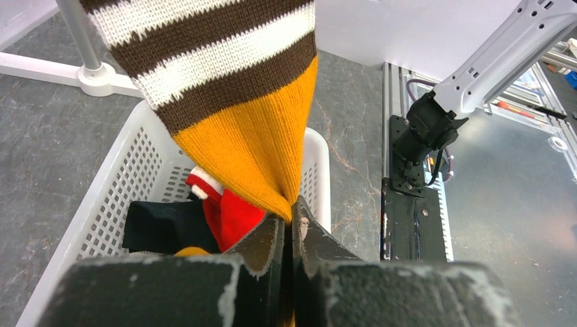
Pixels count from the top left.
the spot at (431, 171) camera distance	23.6 inches
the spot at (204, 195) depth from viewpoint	14.8 inches
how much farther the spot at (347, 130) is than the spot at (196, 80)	20.0 inches
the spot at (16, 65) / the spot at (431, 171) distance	29.8 inches
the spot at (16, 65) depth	18.3 inches
